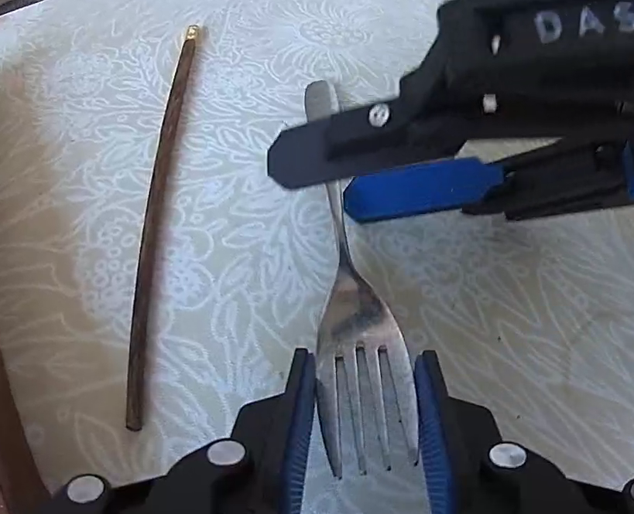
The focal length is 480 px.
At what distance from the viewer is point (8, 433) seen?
107mm

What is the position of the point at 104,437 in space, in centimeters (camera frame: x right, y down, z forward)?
(-6.4, 5.3, 12.4)

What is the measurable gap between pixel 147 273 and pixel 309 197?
7.1 centimetres

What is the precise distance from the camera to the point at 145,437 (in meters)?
0.13

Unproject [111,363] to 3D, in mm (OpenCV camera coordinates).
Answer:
(-66, 34, 139)

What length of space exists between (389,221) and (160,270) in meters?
0.09

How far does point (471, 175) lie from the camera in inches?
6.16

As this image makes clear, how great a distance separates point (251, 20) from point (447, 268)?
22.5 cm

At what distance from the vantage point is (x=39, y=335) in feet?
0.47

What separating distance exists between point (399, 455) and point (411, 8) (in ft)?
1.10

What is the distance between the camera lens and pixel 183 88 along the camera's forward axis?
231mm

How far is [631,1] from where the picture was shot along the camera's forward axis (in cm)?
6.3

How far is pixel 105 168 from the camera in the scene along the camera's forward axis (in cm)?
19.3

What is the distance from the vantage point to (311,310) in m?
0.16

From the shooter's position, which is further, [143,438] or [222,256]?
[222,256]

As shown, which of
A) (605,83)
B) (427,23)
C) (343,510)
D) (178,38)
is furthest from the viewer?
(427,23)

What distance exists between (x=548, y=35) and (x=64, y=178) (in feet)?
0.63

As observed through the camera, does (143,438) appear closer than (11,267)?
Yes

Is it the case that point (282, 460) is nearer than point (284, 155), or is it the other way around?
point (282, 460)

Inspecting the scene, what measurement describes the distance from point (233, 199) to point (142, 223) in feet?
0.12

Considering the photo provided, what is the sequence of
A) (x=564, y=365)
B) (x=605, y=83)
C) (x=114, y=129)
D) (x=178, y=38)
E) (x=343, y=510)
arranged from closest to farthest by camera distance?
(x=605, y=83) < (x=343, y=510) < (x=564, y=365) < (x=114, y=129) < (x=178, y=38)

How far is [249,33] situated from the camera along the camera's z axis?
0.919 feet

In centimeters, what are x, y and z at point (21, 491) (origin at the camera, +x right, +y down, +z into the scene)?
(-7.6, 5.9, 9.3)
